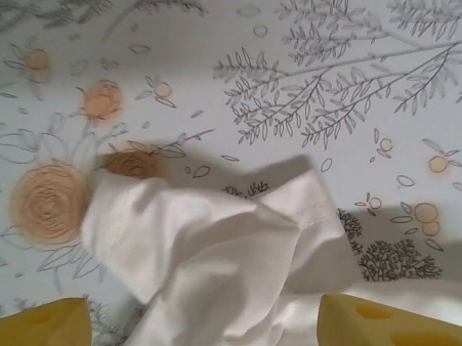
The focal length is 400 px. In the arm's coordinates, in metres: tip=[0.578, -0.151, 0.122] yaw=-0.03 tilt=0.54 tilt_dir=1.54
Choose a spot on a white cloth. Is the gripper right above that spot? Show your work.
White cloth: at (231, 273)
Where the gripper would land: (203, 264)
Error right in the picture: about 0.011 m
Error up in the picture: about -0.004 m
Picture right, in the arm's axes = (cos(yaw), sin(yaw)) = (cos(-0.03), sin(-0.03)) = (1.000, -0.030)
Picture up, in the arm's axes = (-sin(yaw), cos(yaw)) = (0.030, 1.000)
Move = error right * picture right + error up * picture up = 0.011 * (1.000, -0.030) + (-0.004) * (0.030, 1.000) = (0.011, -0.004) m
Target = tip + move = (0.578, -0.151) + (0.011, -0.004) = (0.589, -0.155) m
Distance to move = sqrt(0.011^2 + (-0.004)^2) = 0.012 m
Lined up (within 0.02 m)? 0.012 < 0.02, so yes
